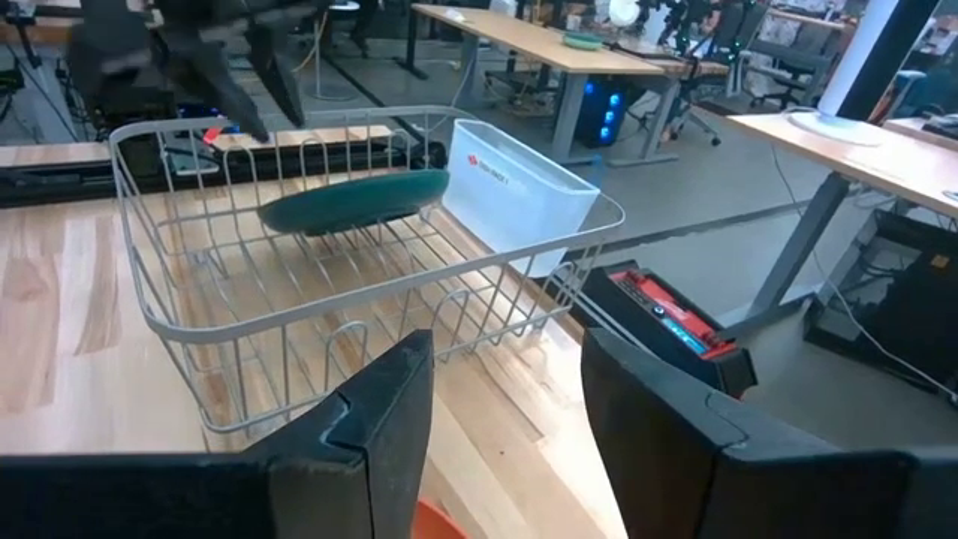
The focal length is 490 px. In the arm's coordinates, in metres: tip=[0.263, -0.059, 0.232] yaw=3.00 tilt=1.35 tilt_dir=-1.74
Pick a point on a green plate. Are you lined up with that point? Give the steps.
Green plate: at (324, 210)
Going straight down, the gripper lands: below the picture
Offset right in the picture ≈ -0.128 m
Offset up in the picture ≈ 0.304 m
Picture right, in the arm's axes = (cos(yaw), sin(yaw)) = (cos(3.00), sin(3.00)) = (-0.990, 0.141)
Picture up, in the arm's axes = (-sin(yaw), cos(yaw)) = (-0.141, -0.990)
Move = offset right · picture right + offset up · picture up = -0.128 · (-0.990, 0.141) + 0.304 · (-0.141, -0.990) = (0.084, -0.319) m
New position = tip + move = (0.263, -0.059) + (0.084, -0.319) = (0.347, -0.378) m
Distance to move = √(0.084² + (-0.319)²) = 0.330 m
Lined up (within 0.02 m)? 0.330 ≥ 0.02, so no
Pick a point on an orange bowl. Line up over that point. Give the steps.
Orange bowl: at (434, 517)
Going straight down, the gripper lands: below the picture
Offset right in the picture ≈ -0.007 m
Offset up in the picture ≈ 0.073 m
Picture right, in the arm's axes = (cos(yaw), sin(yaw)) = (cos(3.00), sin(3.00)) = (-0.990, 0.141)
Picture up, in the arm's axes = (-sin(yaw), cos(yaw)) = (-0.141, -0.990)
Move = offset right · picture right + offset up · picture up = -0.007 · (-0.990, 0.141) + 0.073 · (-0.141, -0.990) = (-0.003, -0.073) m
New position = tip + move = (0.263, -0.059) + (-0.003, -0.073) = (0.260, -0.132) m
Distance to move = √((-0.003)² + (-0.073)²) = 0.073 m
Already lined up (within 0.02 m)? 0.073 ≥ 0.02, so no
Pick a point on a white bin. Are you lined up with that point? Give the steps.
White bin: at (520, 201)
Going straight down, the gripper lands: below the picture
Offset right in the picture ≈ 0.048 m
Offset up in the picture ≈ 0.343 m
Picture right, in the arm's axes = (cos(yaw), sin(yaw)) = (cos(3.00), sin(3.00)) = (-0.990, 0.141)
Picture up, in the arm's axes = (-sin(yaw), cos(yaw)) = (-0.141, -0.990)
Move = offset right · picture right + offset up · picture up = 0.048 · (-0.990, 0.141) + 0.343 · (-0.141, -0.990) = (-0.096, -0.333) m
New position = tip + move = (0.263, -0.059) + (-0.096, -0.333) = (0.167, -0.392) m
Distance to move = √((-0.096)² + (-0.333)²) = 0.347 m
Lined up (within 0.02 m)? 0.347 ≥ 0.02, so no
